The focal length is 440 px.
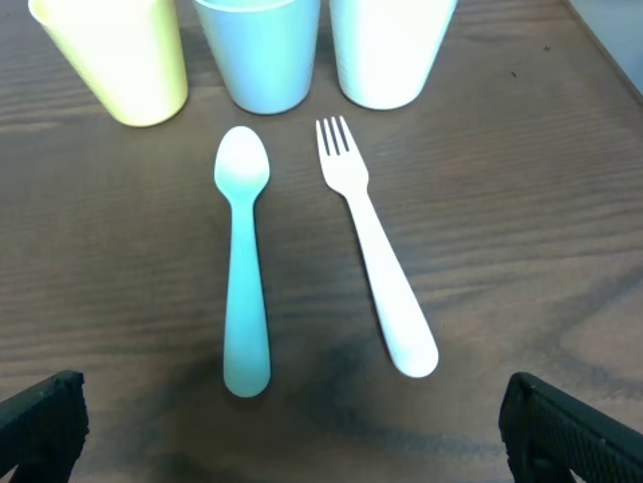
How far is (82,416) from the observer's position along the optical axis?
0.298 feet

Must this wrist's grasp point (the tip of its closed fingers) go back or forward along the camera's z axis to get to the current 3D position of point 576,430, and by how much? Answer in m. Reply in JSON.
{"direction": "back", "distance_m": 0.021}

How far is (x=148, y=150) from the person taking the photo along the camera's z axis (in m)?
0.279

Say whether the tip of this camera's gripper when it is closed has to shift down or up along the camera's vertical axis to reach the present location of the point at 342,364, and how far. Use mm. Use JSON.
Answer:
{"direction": "down", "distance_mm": 25}

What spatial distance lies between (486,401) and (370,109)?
19.0 centimetres

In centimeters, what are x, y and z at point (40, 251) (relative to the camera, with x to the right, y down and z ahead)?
(-16.5, 0.6, 24.1)

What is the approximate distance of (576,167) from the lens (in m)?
0.268

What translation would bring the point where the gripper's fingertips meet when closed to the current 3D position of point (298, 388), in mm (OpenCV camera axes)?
(-3, 35, 110)

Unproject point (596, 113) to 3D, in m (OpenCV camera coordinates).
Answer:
(0.174, -0.081, 0.289)

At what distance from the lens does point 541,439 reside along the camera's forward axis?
8.4 cm

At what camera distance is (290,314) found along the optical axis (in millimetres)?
222

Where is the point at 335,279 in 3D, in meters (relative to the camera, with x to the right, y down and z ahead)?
(0.007, 0.020, 0.232)

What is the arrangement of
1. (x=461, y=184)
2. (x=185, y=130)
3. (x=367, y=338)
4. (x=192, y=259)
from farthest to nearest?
1. (x=185, y=130)
2. (x=461, y=184)
3. (x=192, y=259)
4. (x=367, y=338)

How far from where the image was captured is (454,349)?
0.214 m

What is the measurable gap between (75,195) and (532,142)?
0.286 meters

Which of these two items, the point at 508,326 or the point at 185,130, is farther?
the point at 185,130

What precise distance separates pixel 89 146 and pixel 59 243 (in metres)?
0.075

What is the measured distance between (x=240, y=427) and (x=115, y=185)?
166mm

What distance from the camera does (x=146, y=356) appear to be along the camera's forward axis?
0.211 metres

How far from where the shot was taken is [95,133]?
28.7cm

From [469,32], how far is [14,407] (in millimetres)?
358

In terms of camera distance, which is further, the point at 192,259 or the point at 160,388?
the point at 192,259

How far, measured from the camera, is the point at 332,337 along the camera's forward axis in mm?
217

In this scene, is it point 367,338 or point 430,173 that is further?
point 430,173

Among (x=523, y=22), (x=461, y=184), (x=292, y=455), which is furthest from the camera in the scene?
(x=523, y=22)

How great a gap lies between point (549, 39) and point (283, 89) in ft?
0.666

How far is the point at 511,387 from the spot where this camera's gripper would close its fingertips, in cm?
4.9
